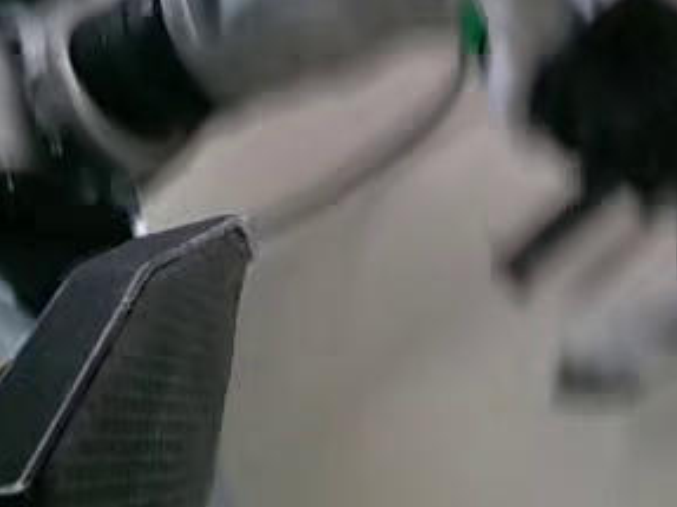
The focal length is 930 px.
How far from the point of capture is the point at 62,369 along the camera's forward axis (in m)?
0.07

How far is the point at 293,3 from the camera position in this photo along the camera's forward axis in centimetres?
30.4

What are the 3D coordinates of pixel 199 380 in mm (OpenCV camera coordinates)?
(-12, 12, 88)

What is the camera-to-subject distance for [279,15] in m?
0.31

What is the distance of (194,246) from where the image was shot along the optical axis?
0.09m

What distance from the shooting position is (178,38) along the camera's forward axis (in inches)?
12.65

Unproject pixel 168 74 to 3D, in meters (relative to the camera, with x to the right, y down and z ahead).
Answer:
(-0.058, -0.063, 0.331)

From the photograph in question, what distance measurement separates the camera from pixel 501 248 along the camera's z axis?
31.6 centimetres

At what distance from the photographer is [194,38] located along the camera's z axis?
319 millimetres

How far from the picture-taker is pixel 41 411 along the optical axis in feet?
0.22

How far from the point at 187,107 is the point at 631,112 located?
0.579ft

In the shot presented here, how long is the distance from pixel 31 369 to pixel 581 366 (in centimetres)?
21.7

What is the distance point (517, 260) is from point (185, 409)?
23.2 centimetres

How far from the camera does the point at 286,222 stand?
1.313ft

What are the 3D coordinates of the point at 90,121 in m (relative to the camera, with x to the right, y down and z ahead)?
(-0.088, -0.048, 0.347)

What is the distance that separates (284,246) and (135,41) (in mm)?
107
